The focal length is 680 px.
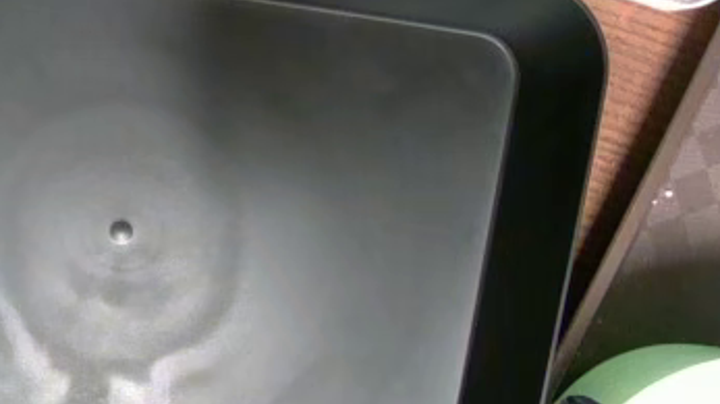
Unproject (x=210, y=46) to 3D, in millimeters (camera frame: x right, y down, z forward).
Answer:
(-50, -52, 218)

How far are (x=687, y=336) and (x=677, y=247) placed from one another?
0.032m

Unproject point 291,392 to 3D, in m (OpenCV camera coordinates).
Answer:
(-0.025, 0.067, 0.235)

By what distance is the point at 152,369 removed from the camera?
0.743ft

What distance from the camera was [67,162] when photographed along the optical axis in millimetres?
215

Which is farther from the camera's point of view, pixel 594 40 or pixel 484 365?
pixel 484 365

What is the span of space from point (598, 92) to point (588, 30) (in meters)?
0.018

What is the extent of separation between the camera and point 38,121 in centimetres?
21.2

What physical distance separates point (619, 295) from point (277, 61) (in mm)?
143

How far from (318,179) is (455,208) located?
48 mm

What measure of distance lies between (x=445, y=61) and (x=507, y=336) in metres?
0.093

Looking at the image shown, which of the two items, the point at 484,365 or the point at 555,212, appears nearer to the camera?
the point at 555,212

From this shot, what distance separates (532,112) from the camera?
230mm

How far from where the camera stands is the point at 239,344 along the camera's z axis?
0.755 feet

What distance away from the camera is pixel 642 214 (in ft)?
0.766

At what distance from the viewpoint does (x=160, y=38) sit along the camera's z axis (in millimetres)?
216

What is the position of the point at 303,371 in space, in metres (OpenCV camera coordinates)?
(-0.020, 0.059, 0.235)

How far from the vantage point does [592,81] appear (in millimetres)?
203

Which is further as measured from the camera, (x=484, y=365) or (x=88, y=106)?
(x=484, y=365)

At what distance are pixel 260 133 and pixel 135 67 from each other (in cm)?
4.7

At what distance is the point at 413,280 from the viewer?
237 millimetres
